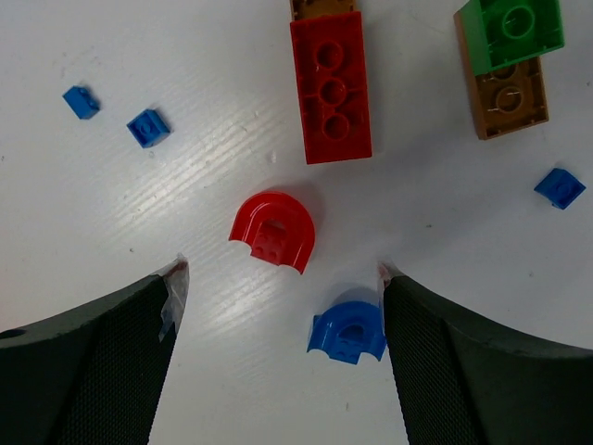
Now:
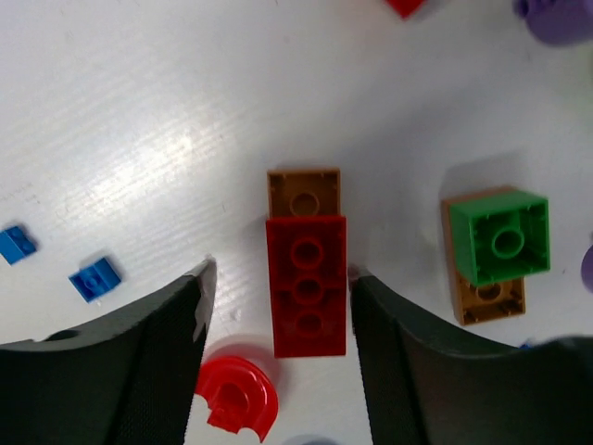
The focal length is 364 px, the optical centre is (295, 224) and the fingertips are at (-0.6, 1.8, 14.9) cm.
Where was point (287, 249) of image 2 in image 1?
[311, 52]
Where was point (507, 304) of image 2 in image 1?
[530, 117]
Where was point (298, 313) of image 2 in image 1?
[325, 117]
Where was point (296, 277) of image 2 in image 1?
[320, 80]
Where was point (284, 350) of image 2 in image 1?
[315, 156]
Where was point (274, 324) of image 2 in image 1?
[305, 133]
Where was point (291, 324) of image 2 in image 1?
[319, 130]
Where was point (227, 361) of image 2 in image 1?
[266, 197]
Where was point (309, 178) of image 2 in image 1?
[328, 3]
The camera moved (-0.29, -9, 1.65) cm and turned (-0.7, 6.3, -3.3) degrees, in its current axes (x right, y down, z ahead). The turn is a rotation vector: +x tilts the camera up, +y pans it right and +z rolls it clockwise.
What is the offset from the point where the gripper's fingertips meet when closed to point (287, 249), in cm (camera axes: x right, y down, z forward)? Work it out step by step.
In image 1: (311, 52)
Lens distortion: small
Without the rotation = (311, 52) rotated by (0.7, -6.3, 3.3) degrees = (281, 47)
Disparity in y = 47 - 249 = -202 px
Pixels from centre = 47 - 224 = -177 px
Depth = (focal length * move down - pixels from centre * move ahead) / disparity = (364 * (-9) - (-177) * 1.65) / (-202) = (-3276 - (-292.05)) / (-202) = -2983.95 / (-202) = 14.8 cm
Right of the camera = (x - centre x) * depth / focal length = (287 - 295) * 14.8 / 364 = -0.3 cm
Down from the camera = (y - centre y) * depth / focal length = (249 - 224) * 14.8 / 364 = 1.0 cm
Offset = (right, down, depth) - fingertips = (-0.3, 1.0, 14.8) - (-0.6, 1.8, 14.9) = (0.3, -0.8, -0.1) cm
Would the fingertips close on that exact spot? maybe
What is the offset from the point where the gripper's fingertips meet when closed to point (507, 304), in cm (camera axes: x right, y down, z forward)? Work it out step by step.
In image 1: (530, 117)
Lens distortion: small
Without the rotation = (530, 117) rotated by (0.7, -6.3, 3.3) degrees = (483, 131)
Disparity in y = 131 - 304 = -173 px
Pixels from centre = 131 - 224 = -93 px
Depth = (focal length * move down - pixels from centre * move ahead) / disparity = (364 * (-9) - (-93) * 1.65) / (-173) = (-3276 - (-153.45)) / (-173) = -3122.55 / (-173) = 18.0 cm
Right of the camera ~ 10.6 cm
Down from the camera ~ 4.0 cm
Offset = (right, down, depth) - fingertips = (10.6, 4.0, 18.0) - (-0.6, 1.8, 14.9) = (11.2, 2.2, 3.1) cm
Would the fingertips close on that exact spot? no
